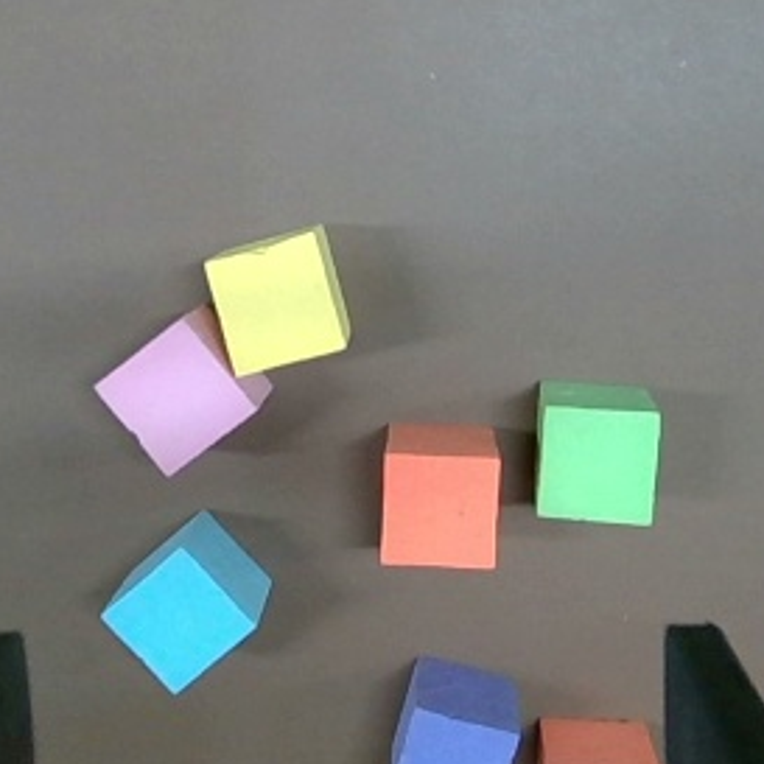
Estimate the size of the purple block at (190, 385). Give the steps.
Real size ≈ 6.3 cm
Edges: (131, 432), (226, 358)
Apparent size = √((226 - 131)² + (432 - 358)²) = 120 px
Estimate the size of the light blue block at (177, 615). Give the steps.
Real size ≈ 7.8 cm
Edges: (138, 653), (245, 551)
Apparent size = √((245 - 138)² + (653 - 551)²) = 148 px
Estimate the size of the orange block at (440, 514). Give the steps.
Real size ≈ 7.4 cm
Edges: (440, 426), (440, 566)
Apparent size = 566 - 426 = 140 px
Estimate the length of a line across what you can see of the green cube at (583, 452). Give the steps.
Real size ≈ 6.0 cm
Edges: (540, 450), (658, 457)
Apparent size = √((658 - 540)² + (457 - 450)²) = 118 px
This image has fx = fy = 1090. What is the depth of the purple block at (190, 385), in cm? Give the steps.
Depth = focal length × real size / apparent size = 1090 × 6.3 / 120 = 57.2 cm
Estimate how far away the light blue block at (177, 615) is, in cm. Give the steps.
Depth = focal length × real size / apparent size = 1090 × 7.8 / 148 = 57.4 cm
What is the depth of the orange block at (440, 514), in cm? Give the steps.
Depth = focal length × real size / apparent size = 1090 × 7.4 / 140 = 57.6 cm
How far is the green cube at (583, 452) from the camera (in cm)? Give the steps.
Depth = focal length × real size / apparent size = 1090 × 6.0 / 118 = 55.4 cm
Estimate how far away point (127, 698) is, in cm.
63.4
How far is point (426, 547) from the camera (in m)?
0.560
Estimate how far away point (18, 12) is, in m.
0.596
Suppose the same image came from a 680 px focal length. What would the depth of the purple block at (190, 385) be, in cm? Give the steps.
Depth = focal length × real size / apparent size = 680 × 6.3 / 120 = 35.7 cm
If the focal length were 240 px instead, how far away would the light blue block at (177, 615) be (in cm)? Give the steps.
Depth = focal length × real size / apparent size = 240 × 7.8 / 148 = 12.6 cm
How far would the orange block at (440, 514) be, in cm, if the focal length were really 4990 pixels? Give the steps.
Depth = focal length × real size / apparent size = 4990 × 7.4 / 140 = 263.8 cm
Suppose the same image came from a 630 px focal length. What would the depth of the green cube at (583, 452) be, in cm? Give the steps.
Depth = focal length × real size / apparent size = 630 × 6.0 / 118 = 32.0 cm
